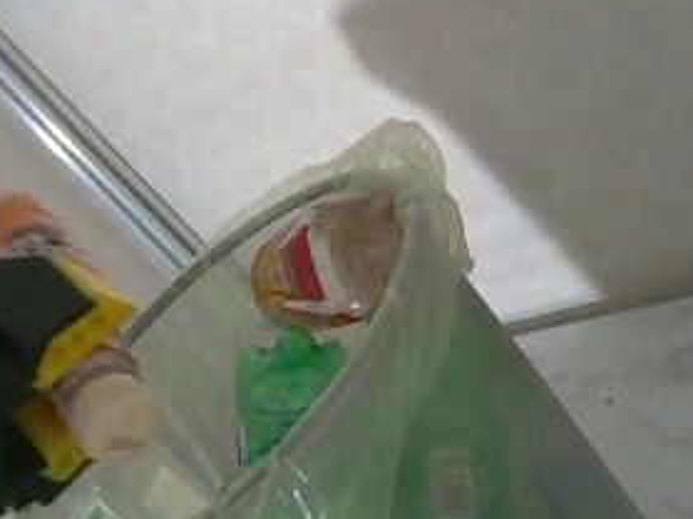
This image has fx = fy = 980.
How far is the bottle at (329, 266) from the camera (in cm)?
45.8
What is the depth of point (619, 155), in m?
0.675
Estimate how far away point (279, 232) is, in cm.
55.7
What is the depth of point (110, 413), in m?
0.351
